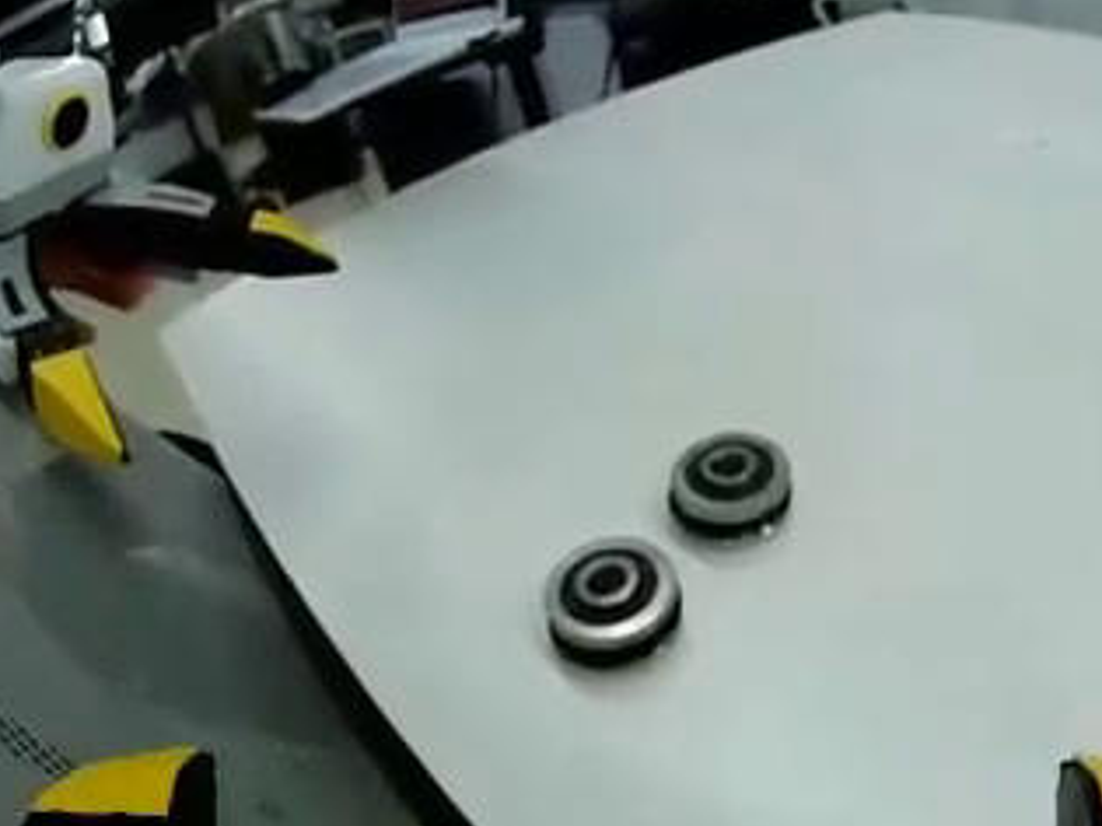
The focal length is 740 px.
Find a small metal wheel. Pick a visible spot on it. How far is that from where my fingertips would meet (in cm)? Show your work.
Where the fingertips would meet: pixel (661, 740), depth ~ 12.5 cm
Small metal wheel: pixel (610, 596), depth ~ 21.6 cm
Forward = object depth - fingertip depth = 21.6 - 12.5 = 9.1 cm
Right of the fingertips ~ -1.3 cm
Down from the fingertips ~ -0.4 cm
Straight-line distance = sqrt(forward**2 + right**2 + down**2) = sqrt(9.1**2 + (-1.3)**2 + (-0.4)**2) = 9.2 cm
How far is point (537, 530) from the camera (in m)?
0.274
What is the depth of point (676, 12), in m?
2.009
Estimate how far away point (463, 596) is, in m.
0.253
